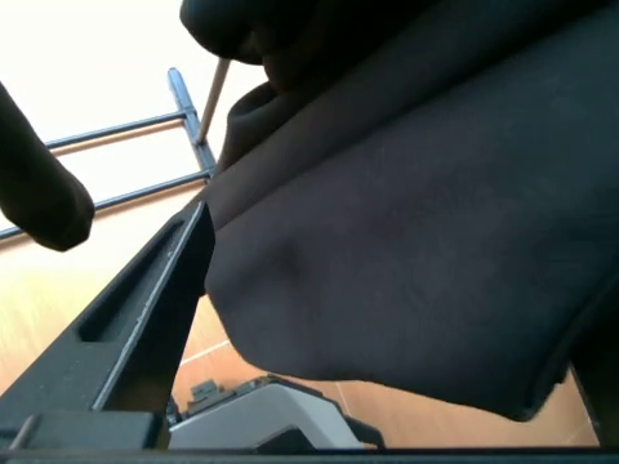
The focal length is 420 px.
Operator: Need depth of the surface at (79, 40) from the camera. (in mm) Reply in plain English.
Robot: From where the picture was taken, the surface at (79, 40) is about 1055 mm away.
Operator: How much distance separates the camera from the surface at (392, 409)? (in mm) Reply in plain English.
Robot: Relative to the camera, the surface at (392, 409) sits at a depth of 1119 mm.
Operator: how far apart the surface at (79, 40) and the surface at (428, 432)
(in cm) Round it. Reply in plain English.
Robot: The real-world distance between the surface at (79, 40) and the surface at (428, 432) is approximately 136 cm.
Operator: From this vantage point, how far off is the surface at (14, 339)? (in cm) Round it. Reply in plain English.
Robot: From the lens, the surface at (14, 339) is about 90 cm away.
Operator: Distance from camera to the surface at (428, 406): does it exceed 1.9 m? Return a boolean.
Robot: false
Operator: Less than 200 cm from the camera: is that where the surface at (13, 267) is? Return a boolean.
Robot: true
